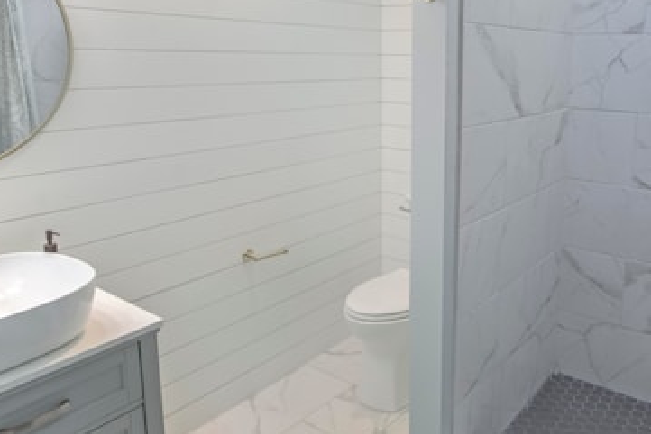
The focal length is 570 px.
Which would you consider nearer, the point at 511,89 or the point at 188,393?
the point at 511,89

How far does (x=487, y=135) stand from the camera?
1865 mm

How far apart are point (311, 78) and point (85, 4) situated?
1.03 m

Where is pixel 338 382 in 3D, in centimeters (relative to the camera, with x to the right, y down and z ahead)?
(8, 79, 287)

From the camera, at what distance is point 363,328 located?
8.21ft

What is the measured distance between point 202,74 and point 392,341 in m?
1.37

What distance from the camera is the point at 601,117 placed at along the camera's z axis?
230 cm

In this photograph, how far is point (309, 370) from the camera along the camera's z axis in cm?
300

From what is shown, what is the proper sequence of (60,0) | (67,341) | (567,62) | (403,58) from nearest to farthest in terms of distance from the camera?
(67,341)
(60,0)
(567,62)
(403,58)

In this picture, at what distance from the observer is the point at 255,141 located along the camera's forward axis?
2.55m

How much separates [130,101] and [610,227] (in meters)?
2.01

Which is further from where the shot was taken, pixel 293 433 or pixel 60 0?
pixel 293 433

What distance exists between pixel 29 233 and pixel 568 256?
83.3 inches

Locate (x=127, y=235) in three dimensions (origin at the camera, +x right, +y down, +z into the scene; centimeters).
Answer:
(-69, 5, 222)

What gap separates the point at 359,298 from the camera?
8.48 feet

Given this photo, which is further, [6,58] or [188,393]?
[188,393]

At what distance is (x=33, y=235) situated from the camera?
1.98 meters

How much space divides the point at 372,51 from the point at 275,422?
72.4 inches

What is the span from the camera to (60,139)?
1984 millimetres

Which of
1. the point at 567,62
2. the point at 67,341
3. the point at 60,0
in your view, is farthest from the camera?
the point at 567,62

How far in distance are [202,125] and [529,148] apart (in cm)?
129

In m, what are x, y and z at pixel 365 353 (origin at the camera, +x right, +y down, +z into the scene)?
(0.19, 0.61, 2.64)

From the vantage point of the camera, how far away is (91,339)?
1622mm
